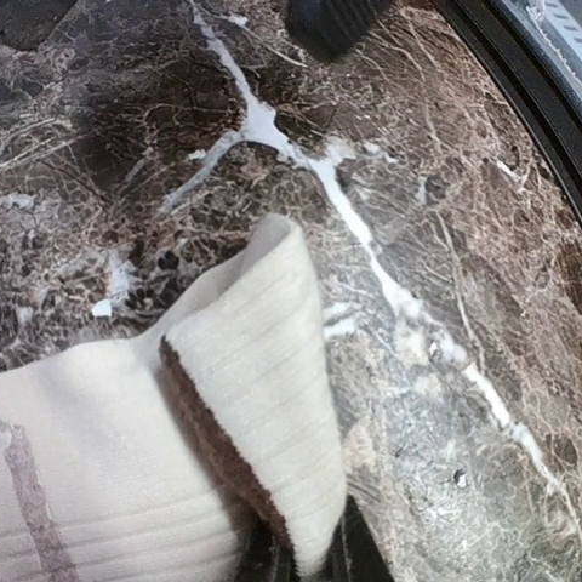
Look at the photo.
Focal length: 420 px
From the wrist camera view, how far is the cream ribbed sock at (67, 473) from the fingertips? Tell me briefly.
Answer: Measured from the fingertips, the cream ribbed sock at (67, 473) is 6.1 centimetres away.
